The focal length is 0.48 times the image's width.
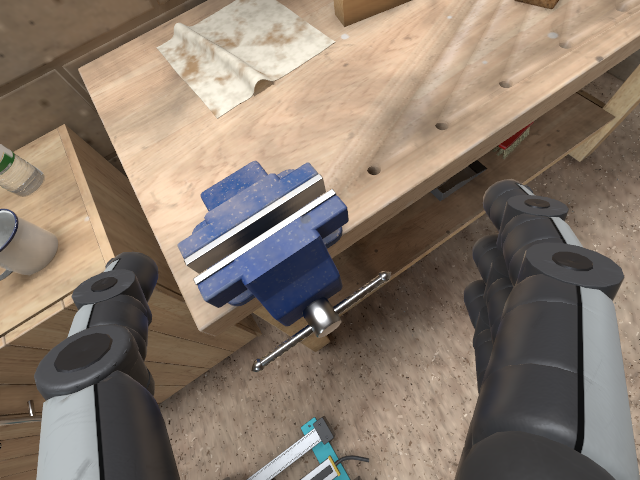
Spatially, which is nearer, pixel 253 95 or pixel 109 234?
pixel 253 95

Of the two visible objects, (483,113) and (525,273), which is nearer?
(525,273)

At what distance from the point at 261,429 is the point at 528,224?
125.3 centimetres

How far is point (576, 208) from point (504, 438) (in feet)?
5.286

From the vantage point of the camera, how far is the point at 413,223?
108.6cm

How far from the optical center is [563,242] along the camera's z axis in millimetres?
77

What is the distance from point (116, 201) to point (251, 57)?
419mm

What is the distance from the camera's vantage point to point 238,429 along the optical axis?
3.691 ft

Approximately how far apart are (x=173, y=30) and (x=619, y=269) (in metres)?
0.802

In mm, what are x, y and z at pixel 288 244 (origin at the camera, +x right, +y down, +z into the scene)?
(-26, 4, 268)

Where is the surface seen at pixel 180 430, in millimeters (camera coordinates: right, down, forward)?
(-502, 685, 1152)

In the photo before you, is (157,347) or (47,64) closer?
(47,64)

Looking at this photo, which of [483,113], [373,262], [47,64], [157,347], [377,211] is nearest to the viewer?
[377,211]

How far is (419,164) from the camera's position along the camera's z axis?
431 millimetres

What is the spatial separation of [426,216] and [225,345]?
79.7cm

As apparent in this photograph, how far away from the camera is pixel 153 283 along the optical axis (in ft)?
0.423

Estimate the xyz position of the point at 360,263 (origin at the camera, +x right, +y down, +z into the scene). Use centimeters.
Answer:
(13.3, 7.7, 105.4)

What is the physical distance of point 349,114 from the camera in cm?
48.6

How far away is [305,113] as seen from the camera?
49.9 cm

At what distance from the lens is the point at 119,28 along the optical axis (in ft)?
2.070

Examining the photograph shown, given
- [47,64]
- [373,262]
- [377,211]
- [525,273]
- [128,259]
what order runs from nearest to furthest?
[525,273] < [128,259] < [377,211] < [47,64] < [373,262]

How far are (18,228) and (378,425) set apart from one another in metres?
1.085

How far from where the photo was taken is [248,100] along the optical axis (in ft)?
1.736
